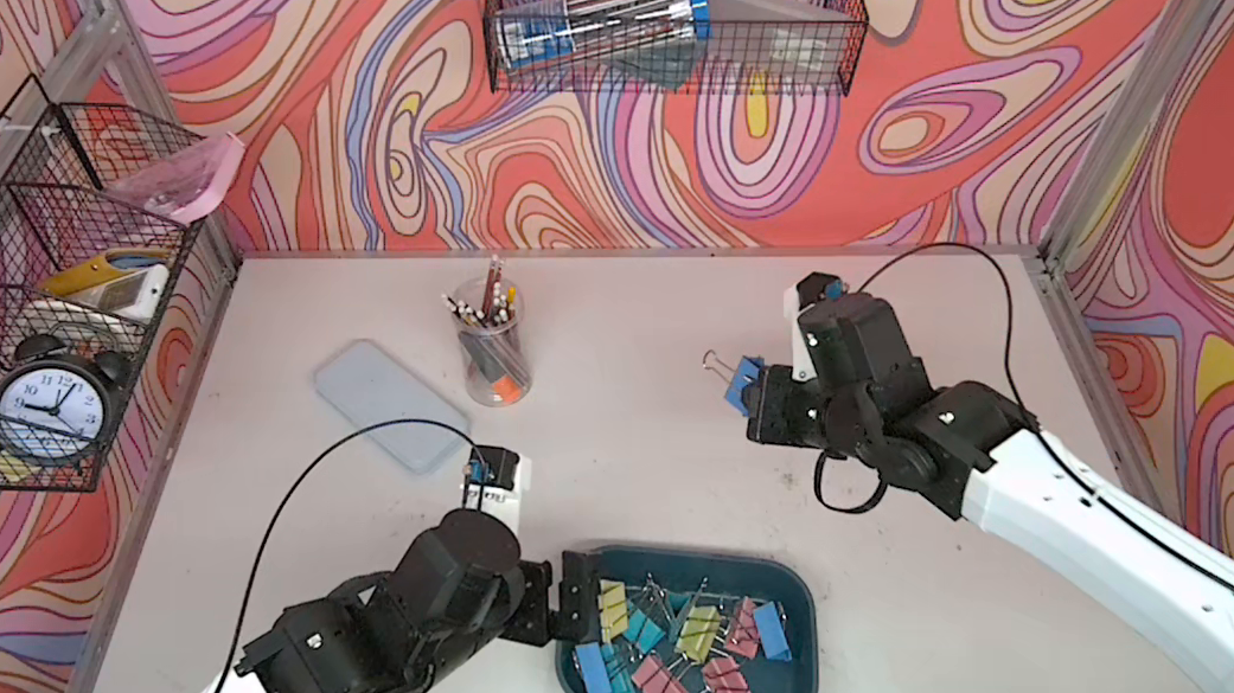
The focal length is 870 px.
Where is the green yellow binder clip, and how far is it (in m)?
(699, 627), 0.872 m
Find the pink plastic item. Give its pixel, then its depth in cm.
(186, 185), 78.6 cm
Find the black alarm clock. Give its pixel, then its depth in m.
(53, 410), 0.688 m
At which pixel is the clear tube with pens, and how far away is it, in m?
(657, 13), 0.797 m
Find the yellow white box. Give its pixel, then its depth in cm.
(133, 283), 75.4 cm
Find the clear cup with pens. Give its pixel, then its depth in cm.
(486, 318), 94.5 cm
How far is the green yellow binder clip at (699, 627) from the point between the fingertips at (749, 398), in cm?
24.2
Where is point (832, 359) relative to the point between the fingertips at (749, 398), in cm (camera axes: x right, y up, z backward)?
2.5, 4.2, 20.1
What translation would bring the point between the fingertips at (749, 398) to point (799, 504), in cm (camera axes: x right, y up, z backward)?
8.3, -13.0, -15.7
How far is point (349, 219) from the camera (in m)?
1.218
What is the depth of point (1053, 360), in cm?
112.1
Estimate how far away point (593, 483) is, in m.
1.005
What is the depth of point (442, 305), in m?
0.947
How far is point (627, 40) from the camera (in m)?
0.813
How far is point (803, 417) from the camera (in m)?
0.694
